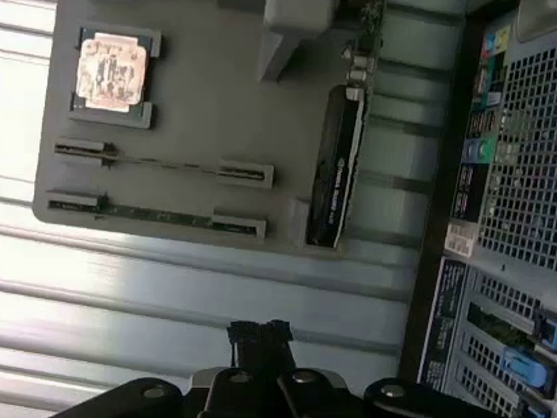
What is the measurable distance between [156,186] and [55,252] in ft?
0.284

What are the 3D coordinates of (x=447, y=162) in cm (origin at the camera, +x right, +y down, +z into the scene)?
(11.3, -3.2, 36.0)

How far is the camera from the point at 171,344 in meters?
0.367

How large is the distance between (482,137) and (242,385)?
27.9 cm

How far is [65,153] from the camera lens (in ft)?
1.046

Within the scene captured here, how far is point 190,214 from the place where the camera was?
352 millimetres

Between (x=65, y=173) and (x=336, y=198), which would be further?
(x=65, y=173)

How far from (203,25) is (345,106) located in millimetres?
124

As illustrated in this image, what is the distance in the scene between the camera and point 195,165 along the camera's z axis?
0.343m

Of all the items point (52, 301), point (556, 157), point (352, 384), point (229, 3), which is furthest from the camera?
point (352, 384)

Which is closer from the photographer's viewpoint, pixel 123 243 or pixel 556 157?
pixel 556 157

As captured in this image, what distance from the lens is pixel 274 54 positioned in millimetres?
272

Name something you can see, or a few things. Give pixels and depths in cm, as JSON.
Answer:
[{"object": "processor", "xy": [116, 71], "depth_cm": 32.6}, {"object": "case", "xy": [549, 147], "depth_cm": 27.1}, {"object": "ram", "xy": [162, 162], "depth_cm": 34.1}, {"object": "graphics card", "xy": [340, 168], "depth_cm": 28.6}]

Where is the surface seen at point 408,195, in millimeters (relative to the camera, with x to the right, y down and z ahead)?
(91, -10, 374)

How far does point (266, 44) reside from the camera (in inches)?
12.94

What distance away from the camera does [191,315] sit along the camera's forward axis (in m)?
0.367

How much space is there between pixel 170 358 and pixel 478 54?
0.297 m

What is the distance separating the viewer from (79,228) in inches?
13.98
